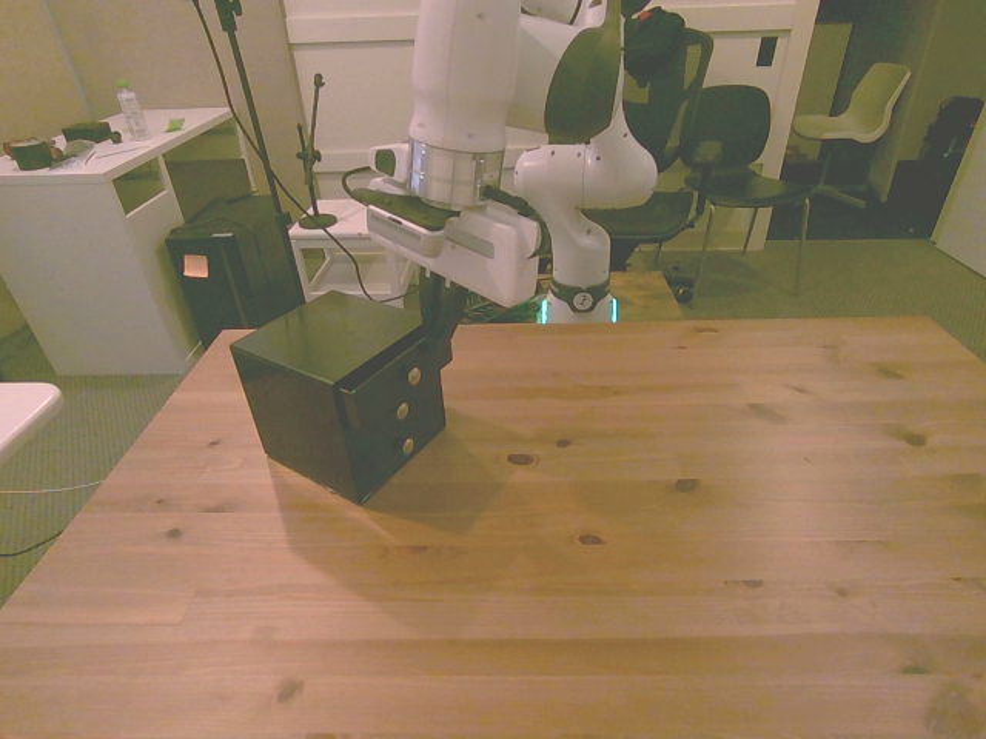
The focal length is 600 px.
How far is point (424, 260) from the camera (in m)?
0.590
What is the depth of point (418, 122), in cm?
50.7
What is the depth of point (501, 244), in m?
0.521
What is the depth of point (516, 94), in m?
0.542
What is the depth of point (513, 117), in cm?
56.2
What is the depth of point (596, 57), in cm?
51.6
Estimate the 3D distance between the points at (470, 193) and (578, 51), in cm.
15.4
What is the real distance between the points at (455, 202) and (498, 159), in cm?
5.2
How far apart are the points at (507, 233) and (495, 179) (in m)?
0.054
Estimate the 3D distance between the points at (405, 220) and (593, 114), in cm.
20.0
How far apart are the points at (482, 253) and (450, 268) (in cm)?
4.4
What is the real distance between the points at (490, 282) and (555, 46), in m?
0.211
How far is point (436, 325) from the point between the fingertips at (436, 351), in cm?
4.0
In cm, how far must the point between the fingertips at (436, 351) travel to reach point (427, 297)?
6.5
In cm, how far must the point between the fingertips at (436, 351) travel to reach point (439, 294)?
7.5
